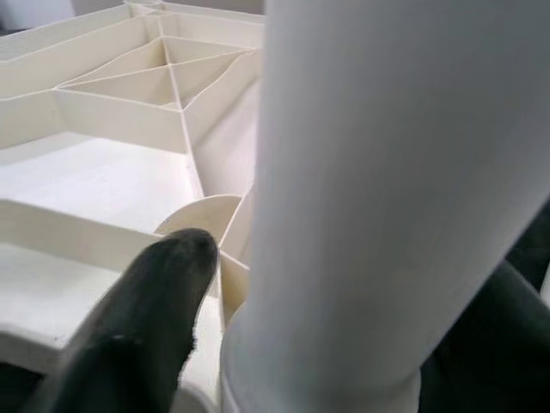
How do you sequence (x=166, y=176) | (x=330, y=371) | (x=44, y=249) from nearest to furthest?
(x=330, y=371) → (x=44, y=249) → (x=166, y=176)

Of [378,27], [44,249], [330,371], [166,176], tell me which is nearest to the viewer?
[378,27]

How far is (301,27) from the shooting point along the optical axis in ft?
0.133

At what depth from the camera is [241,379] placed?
67mm

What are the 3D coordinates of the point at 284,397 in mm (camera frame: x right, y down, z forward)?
(2, 36, 64)

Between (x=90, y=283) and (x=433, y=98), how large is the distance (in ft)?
0.543

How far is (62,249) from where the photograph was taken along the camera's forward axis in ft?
0.546

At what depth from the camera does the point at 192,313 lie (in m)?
0.069

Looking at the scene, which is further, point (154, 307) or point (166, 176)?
point (166, 176)

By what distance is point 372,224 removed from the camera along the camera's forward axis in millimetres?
49

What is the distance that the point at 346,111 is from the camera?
0.043 m

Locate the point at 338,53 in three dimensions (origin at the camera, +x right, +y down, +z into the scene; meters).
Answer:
(0.007, -0.017, 0.040)

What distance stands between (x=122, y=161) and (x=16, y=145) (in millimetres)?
81

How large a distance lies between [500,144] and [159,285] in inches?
2.32

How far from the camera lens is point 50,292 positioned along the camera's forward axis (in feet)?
0.499

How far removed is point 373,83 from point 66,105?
0.960ft

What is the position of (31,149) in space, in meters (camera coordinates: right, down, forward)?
(-0.176, -0.038, 0.249)

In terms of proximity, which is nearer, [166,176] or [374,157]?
[374,157]

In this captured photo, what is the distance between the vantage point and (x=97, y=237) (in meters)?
0.160

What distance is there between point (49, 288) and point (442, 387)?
6.27 inches

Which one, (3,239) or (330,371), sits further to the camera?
(3,239)

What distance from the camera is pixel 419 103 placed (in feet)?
0.135
